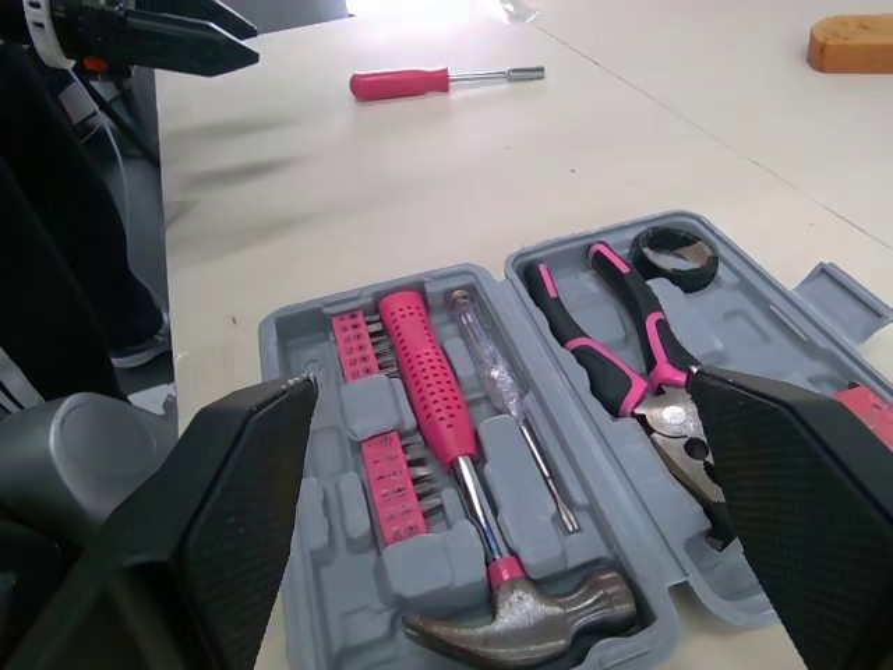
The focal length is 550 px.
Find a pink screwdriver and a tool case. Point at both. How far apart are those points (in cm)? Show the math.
Pink screwdriver: at (385, 84), depth: about 48.0 cm
Tool case: at (352, 582), depth: about 19.3 cm
Difference across the image: about 31.0 cm
Depth difference = 48.0 - 19.3 = 28.7 cm
Distance = sqrt(difference across the image^2 + depth difference^2) = sqrt(31.0^2 + 28.7^2) = 42.2 cm
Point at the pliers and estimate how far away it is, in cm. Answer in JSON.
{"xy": [667, 412], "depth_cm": 22.4}
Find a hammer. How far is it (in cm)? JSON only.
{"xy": [535, 627], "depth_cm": 17.6}
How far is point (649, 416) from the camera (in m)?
0.225
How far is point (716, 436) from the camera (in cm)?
9.3
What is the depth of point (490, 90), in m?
0.489
